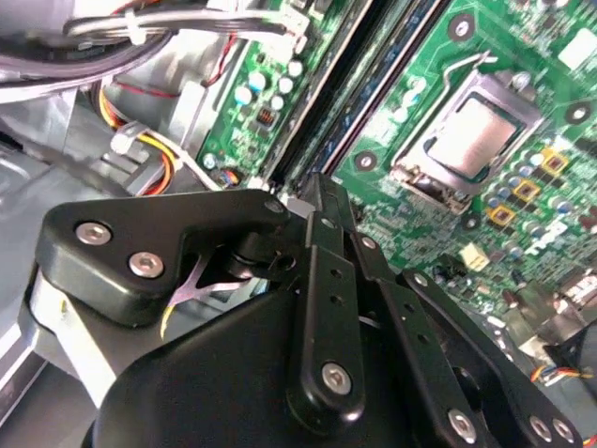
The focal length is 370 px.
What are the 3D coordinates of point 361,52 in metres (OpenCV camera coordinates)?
(0.029, -0.079, 0.171)

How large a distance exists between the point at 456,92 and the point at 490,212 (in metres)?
0.07

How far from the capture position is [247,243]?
0.362ft

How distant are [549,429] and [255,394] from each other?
68mm

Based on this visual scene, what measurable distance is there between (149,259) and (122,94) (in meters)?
0.16

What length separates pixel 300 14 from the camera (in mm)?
147

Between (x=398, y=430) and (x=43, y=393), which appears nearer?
(x=398, y=430)

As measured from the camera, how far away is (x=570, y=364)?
0.20 metres

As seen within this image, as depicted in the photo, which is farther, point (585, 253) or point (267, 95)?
point (585, 253)

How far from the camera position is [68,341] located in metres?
0.07

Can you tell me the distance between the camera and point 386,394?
7.6cm

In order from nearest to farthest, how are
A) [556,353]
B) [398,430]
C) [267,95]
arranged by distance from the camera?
1. [398,430]
2. [267,95]
3. [556,353]

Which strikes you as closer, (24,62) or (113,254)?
(113,254)

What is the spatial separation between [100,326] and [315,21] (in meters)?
0.15

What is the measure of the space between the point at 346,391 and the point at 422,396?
0.69 inches

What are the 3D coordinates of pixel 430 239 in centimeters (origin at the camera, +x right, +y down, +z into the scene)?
(8.0, 1.0, 22.7)

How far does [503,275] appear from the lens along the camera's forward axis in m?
0.24

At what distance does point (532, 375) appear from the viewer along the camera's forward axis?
218mm

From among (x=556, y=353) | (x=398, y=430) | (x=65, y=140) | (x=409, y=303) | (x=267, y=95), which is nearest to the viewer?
(x=398, y=430)

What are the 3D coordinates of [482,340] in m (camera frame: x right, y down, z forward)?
(0.052, 0.033, 0.104)

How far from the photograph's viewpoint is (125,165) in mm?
214

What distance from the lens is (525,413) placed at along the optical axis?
0.08 meters

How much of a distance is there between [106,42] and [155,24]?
0.063 feet
